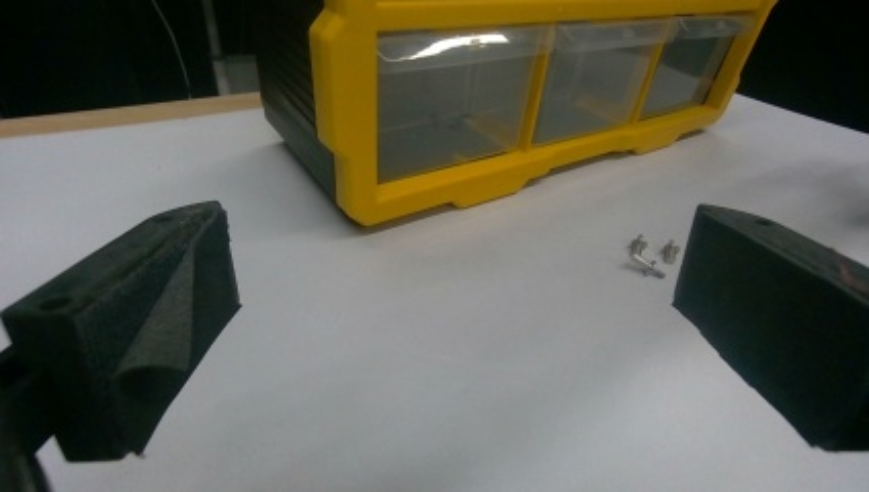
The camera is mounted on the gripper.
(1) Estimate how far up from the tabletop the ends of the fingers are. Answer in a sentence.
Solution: The tips are 0.095 metres up.
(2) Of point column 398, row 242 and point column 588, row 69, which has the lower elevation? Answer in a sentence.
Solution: It's point column 398, row 242.
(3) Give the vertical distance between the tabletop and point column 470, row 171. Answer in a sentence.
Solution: It's 0.024 metres up.
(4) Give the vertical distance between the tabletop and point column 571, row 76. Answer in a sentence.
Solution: Its height is 0.075 metres.
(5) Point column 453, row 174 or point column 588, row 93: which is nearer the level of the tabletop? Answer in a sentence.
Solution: Point column 453, row 174 is lower.
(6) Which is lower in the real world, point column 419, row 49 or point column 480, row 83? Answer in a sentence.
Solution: Point column 480, row 83 is lower.
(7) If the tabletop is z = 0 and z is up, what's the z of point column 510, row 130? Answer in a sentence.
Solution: Its height is 0.043 metres.
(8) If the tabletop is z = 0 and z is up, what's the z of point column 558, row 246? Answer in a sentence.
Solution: It's 0.000 metres up.
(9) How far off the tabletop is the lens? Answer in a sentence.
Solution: It's 0.155 metres up.
